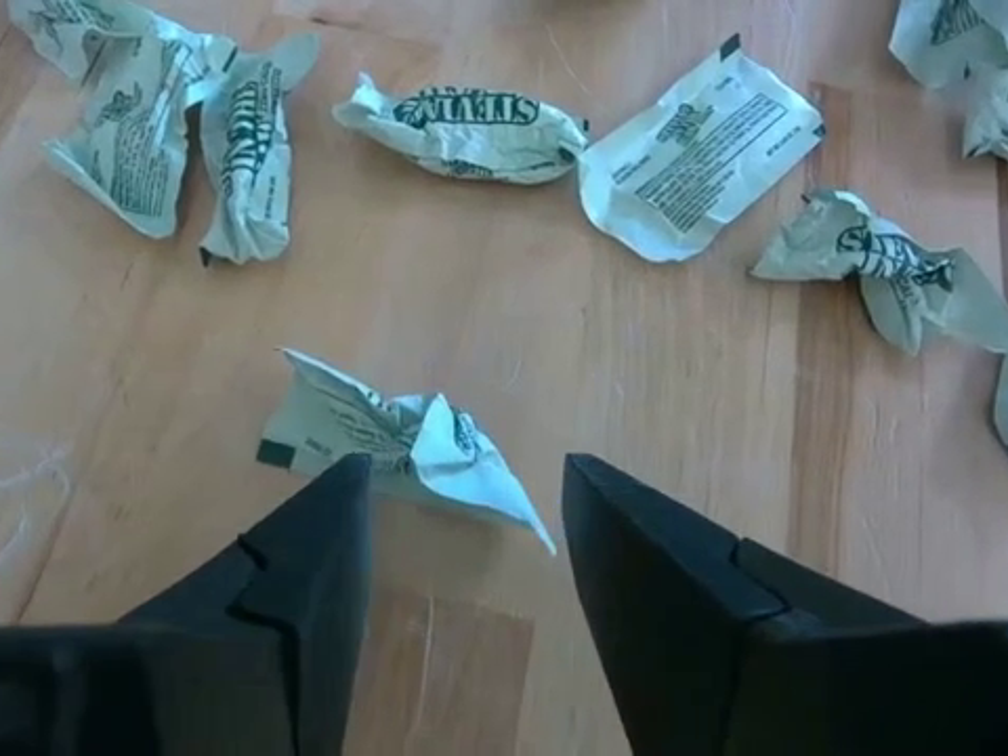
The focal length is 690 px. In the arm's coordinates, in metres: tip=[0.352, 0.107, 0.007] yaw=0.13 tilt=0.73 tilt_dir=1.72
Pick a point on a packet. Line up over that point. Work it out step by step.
Packet: at (689, 160)
Going straight down, the gripper lands at: (480, 503)
Offset right in the image: about 0.048 m
Offset up in the image: about 0.075 m
Image right, in the arm's axes = (cos(yaw), sin(yaw)) = (cos(0.13), sin(0.13)) = (0.992, 0.130)
Image up, in the arm's axes = (-sin(yaw), cos(yaw)) = (-0.130, 0.992)
Move = offset right * image right + offset up * image up = 0.048 * (0.992, 0.130) + 0.075 * (-0.130, 0.992) = (0.038, 0.081) m
New position = tip + move = (0.352, 0.107) + (0.038, 0.081) = (0.390, 0.188) m
Distance to move = sqrt(0.038^2 + 0.081^2) = 0.089 m
Already lined up (within 0.02 m)? 0.089 >= 0.02, so no
